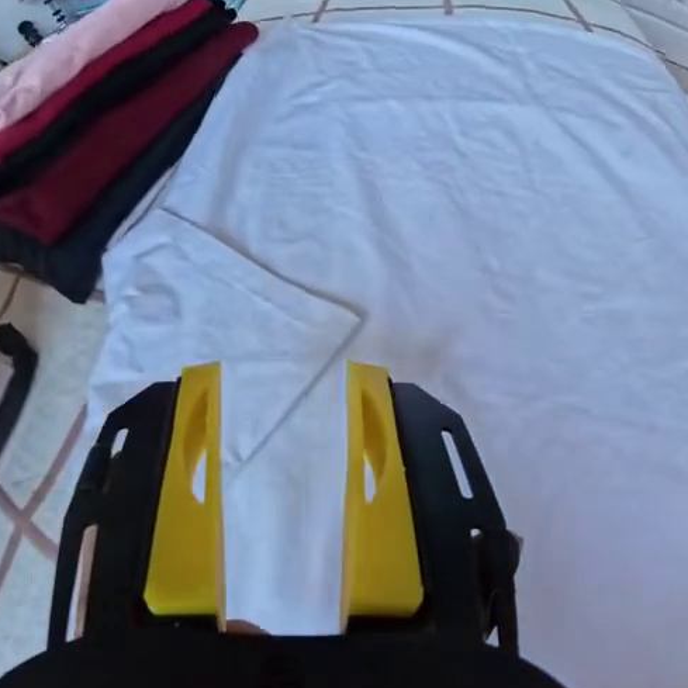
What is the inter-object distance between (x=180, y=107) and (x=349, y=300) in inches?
10.70

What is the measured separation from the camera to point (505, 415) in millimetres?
200

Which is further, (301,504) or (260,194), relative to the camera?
(260,194)

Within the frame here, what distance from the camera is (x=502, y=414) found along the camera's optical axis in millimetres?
201

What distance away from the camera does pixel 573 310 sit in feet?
0.726

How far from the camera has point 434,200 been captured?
277 mm

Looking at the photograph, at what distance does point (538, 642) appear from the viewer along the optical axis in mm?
144

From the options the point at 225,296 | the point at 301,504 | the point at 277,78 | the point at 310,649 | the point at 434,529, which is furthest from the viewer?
the point at 277,78

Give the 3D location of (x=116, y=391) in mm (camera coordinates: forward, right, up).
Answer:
(251, -164, -33)

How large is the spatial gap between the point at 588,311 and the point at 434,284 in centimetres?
9.7

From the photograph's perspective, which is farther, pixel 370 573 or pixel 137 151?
pixel 137 151

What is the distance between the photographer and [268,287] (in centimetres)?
26.9

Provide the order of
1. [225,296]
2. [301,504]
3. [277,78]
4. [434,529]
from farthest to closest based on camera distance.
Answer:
1. [277,78]
2. [225,296]
3. [301,504]
4. [434,529]

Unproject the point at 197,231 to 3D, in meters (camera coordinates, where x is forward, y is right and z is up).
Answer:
(0.311, -0.120, 0.097)

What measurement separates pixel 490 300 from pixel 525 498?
0.113 meters

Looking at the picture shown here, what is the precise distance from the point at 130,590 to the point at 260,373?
188mm

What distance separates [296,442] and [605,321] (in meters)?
0.198

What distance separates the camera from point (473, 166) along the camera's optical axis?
287 millimetres

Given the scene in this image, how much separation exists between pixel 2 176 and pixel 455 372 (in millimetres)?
343

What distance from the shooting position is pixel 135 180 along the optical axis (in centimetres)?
31.4

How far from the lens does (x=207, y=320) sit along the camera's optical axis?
266 millimetres

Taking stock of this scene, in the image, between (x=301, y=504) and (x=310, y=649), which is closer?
(x=310, y=649)

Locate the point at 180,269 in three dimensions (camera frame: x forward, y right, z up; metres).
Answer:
(0.294, -0.128, 0.062)
